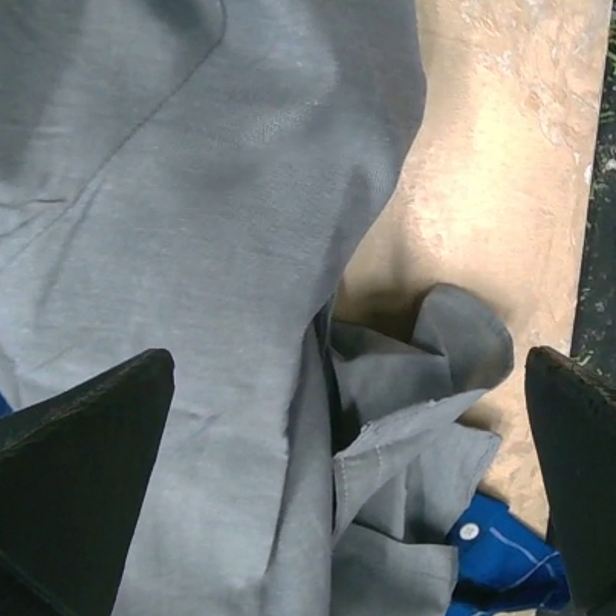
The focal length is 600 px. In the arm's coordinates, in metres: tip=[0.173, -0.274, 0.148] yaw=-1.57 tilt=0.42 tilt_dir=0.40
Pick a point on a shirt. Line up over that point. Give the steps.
Shirt: at (159, 119)
Where the gripper would land: (409, 191)
Gap right in the image ≈ -0.062 m
Gap up in the image ≈ 0.050 m
Image right, in the arm's axes = (cos(yaw), sin(yaw)) = (cos(-1.57), sin(-1.57)) = (0.001, -1.000)
Image up, in the arm's axes = (-sin(yaw), cos(yaw)) = (1.000, 0.001)
Move = gap right * image right + gap up * image up = -0.062 * (0.001, -1.000) + 0.050 * (1.000, 0.001) = (0.050, 0.062) m
Goal = tip + move = (0.173, -0.274) + (0.050, 0.062) = (0.223, -0.212) m
Length of the move = sqrt(0.050^2 + 0.062^2) = 0.080 m
Already lined up (within 0.02 m)? 0.080 >= 0.02, so no
